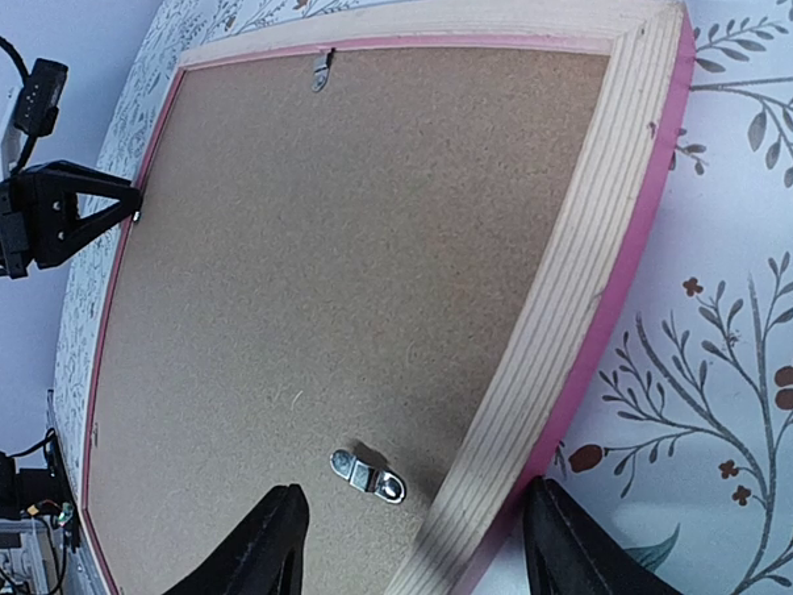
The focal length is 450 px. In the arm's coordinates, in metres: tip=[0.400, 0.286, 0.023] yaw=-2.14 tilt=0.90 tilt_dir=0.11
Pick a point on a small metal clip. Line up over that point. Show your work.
Small metal clip: at (383, 483)
Going straight down, the gripper lands at: (424, 502)
Gap right in the image ~ -0.019 m
Gap up in the image ~ 0.001 m
Image right, in the arm's axes = (cos(yaw), sin(yaw)) = (cos(-2.14), sin(-2.14)) = (-0.539, -0.842)
Image up, in the arm's axes = (-sin(yaw), cos(yaw)) = (0.842, -0.539)
Move = gap right * image right + gap up * image up = -0.019 * (-0.539, -0.842) + 0.001 * (0.842, -0.539) = (0.011, 0.015) m
Goal = tip + move = (0.400, 0.286) + (0.011, 0.015) = (0.411, 0.301) m
Length of the move = sqrt(0.011**2 + 0.015**2) = 0.019 m
Lined up before the move (within 0.02 m)? 0.019 < 0.02, so yes
